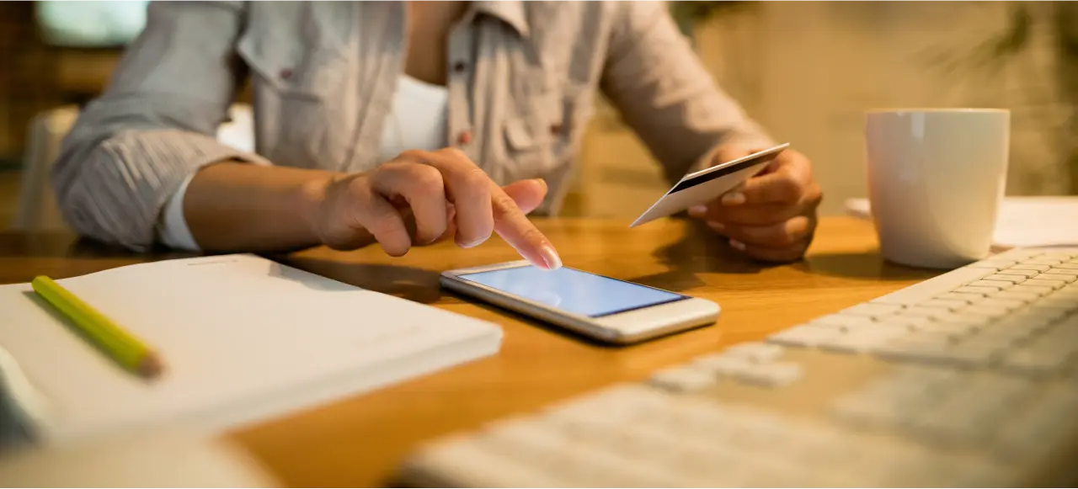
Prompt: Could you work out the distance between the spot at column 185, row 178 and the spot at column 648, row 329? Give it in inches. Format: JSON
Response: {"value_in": 14.0}

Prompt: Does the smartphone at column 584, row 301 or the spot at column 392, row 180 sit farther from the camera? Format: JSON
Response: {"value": "spot at column 392, row 180"}

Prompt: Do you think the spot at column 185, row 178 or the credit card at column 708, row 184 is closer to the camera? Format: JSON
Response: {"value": "credit card at column 708, row 184"}

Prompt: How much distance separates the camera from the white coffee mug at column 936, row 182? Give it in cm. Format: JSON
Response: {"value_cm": 45.0}

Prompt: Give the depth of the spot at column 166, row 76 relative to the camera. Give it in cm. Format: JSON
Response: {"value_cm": 61.5}

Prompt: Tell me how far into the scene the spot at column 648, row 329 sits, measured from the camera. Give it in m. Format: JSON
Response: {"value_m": 0.304}

